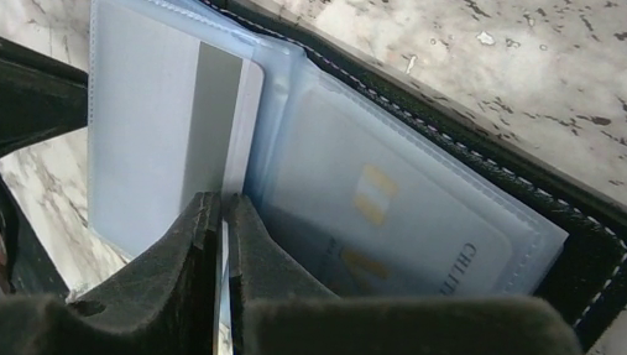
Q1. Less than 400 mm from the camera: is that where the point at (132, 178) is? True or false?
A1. True

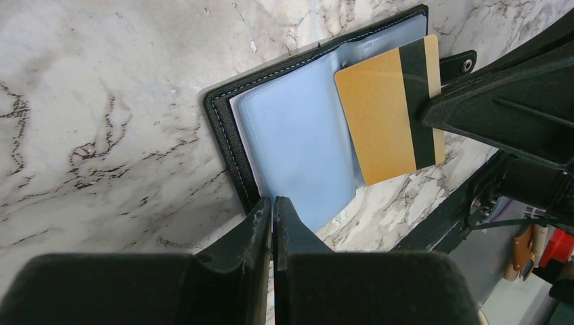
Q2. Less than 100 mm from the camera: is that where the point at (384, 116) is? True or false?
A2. False

